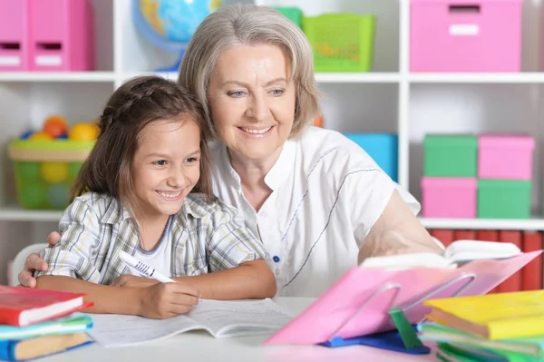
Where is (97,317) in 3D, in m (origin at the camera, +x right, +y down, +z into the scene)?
(-0.27, 0.21, 1.22)

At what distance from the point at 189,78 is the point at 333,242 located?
486 millimetres

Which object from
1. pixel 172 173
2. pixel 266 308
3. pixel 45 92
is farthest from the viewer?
pixel 45 92

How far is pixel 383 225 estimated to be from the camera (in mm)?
1632

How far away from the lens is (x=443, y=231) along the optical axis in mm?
2670

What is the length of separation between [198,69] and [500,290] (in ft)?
5.01

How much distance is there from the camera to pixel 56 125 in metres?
2.85

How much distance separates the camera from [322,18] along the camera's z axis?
268cm

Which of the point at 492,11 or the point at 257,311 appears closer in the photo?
the point at 257,311

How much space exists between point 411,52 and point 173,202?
1.39 m

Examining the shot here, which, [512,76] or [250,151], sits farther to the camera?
[512,76]

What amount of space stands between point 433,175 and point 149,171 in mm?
1380

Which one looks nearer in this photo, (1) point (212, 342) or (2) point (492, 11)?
(1) point (212, 342)

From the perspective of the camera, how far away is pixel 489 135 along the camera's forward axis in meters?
2.69

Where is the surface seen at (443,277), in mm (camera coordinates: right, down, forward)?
(225, 126, 1032)

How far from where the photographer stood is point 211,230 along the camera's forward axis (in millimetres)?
1601

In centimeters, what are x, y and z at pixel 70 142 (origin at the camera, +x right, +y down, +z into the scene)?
(-70, -13, 273)

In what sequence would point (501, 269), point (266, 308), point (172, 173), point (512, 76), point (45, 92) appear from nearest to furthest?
point (501, 269)
point (266, 308)
point (172, 173)
point (512, 76)
point (45, 92)

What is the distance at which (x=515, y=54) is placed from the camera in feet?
8.59

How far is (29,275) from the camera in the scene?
1.44 m

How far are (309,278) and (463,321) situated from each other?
838 millimetres

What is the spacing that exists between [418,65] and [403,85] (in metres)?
0.09

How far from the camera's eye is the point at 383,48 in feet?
9.77
